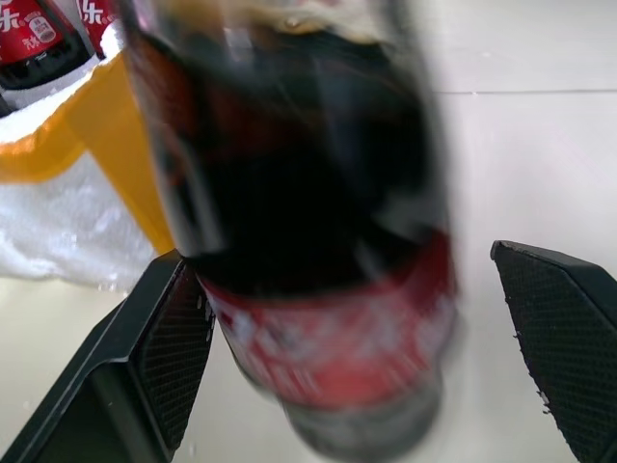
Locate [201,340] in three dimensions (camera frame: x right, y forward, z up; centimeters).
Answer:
(-2.0, 7.5, -2.2)

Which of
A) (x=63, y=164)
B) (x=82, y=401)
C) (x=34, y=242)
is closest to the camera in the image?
(x=82, y=401)

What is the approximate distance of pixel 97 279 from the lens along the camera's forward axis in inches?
7.59

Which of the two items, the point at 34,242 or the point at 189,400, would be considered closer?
the point at 189,400

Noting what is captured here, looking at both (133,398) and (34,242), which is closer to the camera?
(133,398)

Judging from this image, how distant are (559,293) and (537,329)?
11mm

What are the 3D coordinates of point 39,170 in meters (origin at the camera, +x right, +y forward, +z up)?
(-0.087, 0.124, 0.020)

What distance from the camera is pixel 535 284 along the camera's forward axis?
7.9 centimetres

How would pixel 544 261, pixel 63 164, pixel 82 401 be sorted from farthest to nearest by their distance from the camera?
pixel 63 164, pixel 544 261, pixel 82 401

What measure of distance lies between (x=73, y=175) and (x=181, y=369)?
0.314 feet

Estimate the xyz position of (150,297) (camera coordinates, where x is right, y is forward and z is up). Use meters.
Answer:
(-0.026, 0.066, -0.012)

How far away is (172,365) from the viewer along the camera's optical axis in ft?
0.218

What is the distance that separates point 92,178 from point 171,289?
0.091 metres

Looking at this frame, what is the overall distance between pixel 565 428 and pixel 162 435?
0.073 m

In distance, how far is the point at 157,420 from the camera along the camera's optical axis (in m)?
0.062

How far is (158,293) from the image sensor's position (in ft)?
0.218

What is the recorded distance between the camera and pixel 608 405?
0.198 ft

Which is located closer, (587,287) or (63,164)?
(587,287)

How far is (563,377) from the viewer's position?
0.070 m

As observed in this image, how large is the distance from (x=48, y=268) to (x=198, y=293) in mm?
166

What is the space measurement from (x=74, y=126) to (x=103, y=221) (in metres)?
0.039

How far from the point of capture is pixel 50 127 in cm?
12.2

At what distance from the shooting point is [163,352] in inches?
2.52
